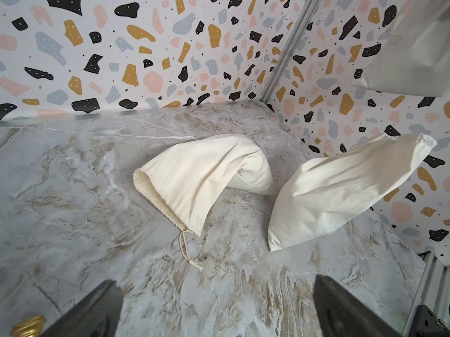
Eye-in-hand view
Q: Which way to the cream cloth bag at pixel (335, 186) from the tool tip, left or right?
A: Right.
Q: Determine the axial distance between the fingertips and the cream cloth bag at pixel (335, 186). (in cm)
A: 21.2 cm.
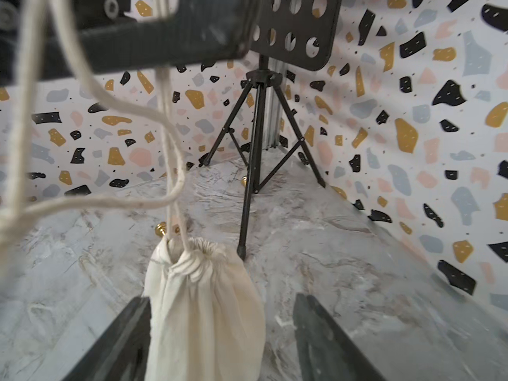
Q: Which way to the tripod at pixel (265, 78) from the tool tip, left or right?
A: Right.
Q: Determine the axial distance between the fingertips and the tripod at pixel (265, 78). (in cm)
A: 43.2 cm.
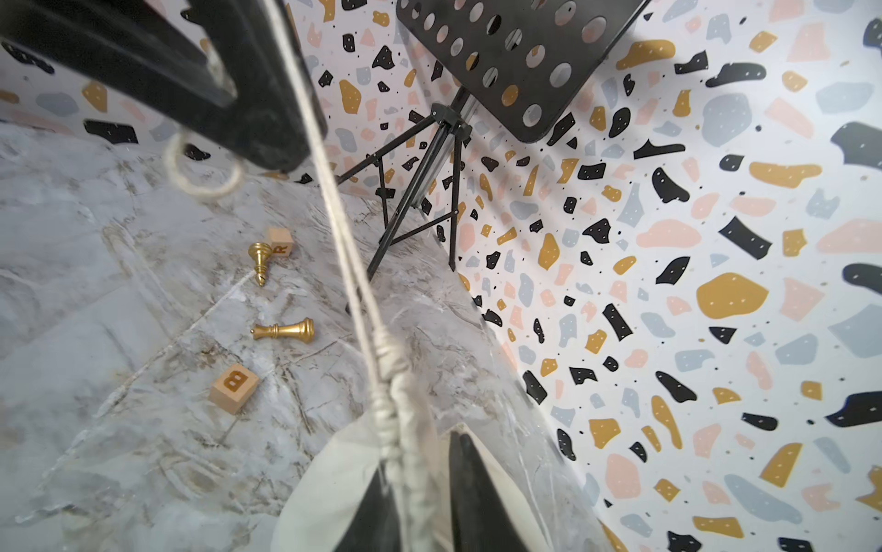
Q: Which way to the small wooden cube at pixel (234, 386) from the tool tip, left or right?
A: Left.
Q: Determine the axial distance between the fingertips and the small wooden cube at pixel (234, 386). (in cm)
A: 16.1 cm.
